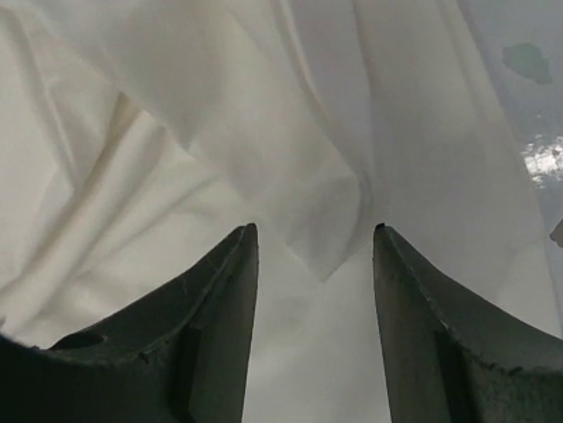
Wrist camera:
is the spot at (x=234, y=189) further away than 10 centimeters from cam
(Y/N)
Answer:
Y.
